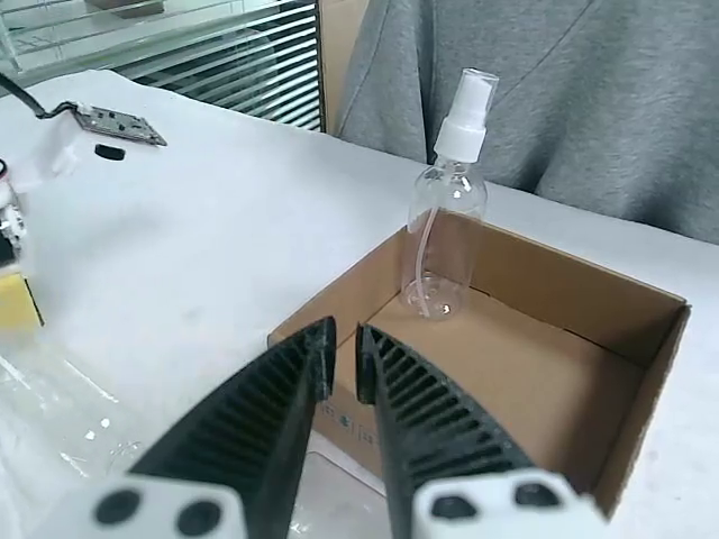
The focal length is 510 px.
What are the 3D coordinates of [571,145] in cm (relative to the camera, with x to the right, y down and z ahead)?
(18.2, -11.3, 46.0)

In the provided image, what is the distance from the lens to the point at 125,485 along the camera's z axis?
77 mm

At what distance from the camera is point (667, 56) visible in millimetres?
391

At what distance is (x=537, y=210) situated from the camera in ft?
1.587

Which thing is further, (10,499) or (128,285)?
(128,285)

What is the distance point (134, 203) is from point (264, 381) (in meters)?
0.376

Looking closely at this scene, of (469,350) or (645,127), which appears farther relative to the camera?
(645,127)

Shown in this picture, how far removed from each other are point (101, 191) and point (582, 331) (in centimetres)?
40.7

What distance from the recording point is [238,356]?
0.307 metres

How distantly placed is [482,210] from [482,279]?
0.065m

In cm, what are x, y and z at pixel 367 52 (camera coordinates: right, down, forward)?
(-0.3, -22.9, 53.3)

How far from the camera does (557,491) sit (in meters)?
0.077

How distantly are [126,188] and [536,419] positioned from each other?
1.269 feet

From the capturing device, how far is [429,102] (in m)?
0.538

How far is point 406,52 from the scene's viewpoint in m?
0.507

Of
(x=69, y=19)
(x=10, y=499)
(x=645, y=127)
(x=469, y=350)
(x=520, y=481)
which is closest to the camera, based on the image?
(x=520, y=481)

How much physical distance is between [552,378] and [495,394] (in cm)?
3.9

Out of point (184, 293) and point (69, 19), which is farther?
point (69, 19)

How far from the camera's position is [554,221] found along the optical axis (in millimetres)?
470

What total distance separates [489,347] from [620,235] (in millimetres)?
214

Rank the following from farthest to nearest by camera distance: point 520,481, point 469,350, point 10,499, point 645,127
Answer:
1. point 645,127
2. point 469,350
3. point 10,499
4. point 520,481

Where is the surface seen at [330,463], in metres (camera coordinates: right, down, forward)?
(-0.020, 0.099, 0.259)

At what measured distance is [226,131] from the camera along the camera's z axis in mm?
573
